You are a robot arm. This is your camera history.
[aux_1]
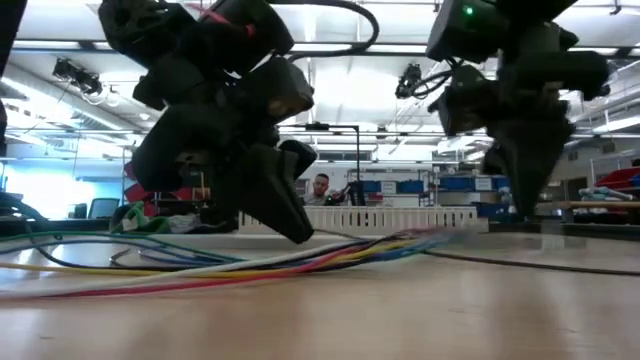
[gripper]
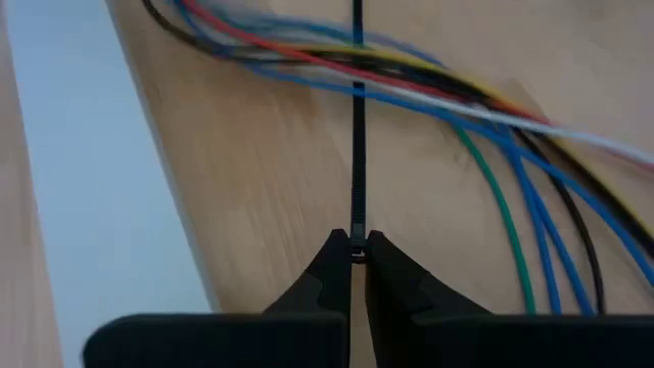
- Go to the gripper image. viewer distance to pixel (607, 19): 6 inches.
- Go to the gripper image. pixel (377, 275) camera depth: 3 inches.
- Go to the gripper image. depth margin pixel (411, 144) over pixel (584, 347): 4 inches.
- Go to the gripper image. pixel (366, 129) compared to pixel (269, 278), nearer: Pixel (269, 278).
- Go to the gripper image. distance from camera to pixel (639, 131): 5 inches.
